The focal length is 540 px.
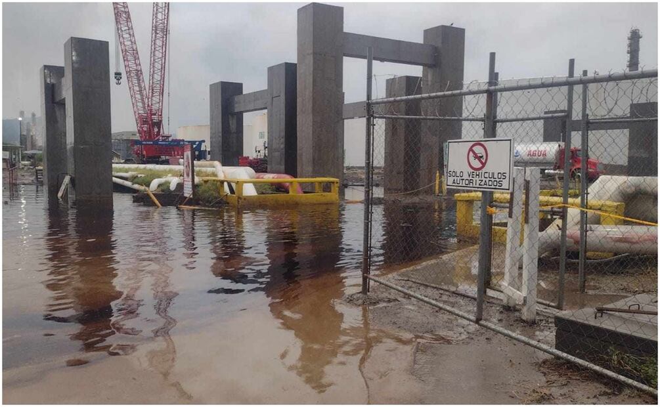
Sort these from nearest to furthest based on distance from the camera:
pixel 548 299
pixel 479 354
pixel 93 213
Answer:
1. pixel 479 354
2. pixel 548 299
3. pixel 93 213

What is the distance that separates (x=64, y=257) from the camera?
9.20 m

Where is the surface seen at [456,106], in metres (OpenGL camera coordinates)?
(6.34, 4.88, -27.12)

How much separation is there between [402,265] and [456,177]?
4045 millimetres

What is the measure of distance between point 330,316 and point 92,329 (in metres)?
2.41

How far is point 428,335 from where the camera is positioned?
5.14 m

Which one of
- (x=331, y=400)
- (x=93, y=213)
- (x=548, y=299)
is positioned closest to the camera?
(x=331, y=400)

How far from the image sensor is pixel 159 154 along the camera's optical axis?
1722 inches

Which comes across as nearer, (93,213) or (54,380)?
(54,380)

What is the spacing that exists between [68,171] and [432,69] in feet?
60.8

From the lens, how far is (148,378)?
4.19 meters

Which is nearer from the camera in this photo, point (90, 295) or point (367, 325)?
point (367, 325)

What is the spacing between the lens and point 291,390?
157 inches

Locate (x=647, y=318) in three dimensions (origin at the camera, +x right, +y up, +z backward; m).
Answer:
(2.50, -0.90, -4.27)

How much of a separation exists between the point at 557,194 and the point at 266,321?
8.76 metres

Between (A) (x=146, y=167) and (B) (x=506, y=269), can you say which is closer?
(B) (x=506, y=269)

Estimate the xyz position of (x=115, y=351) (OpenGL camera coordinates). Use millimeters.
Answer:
(-1896, -1312, -4801)

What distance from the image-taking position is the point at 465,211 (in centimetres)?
1150

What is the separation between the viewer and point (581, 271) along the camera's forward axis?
6.65 m

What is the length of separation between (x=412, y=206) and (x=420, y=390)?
16.3m

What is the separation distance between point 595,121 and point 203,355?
5.06 meters

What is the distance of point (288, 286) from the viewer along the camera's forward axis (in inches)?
290

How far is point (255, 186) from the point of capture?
73.2 feet
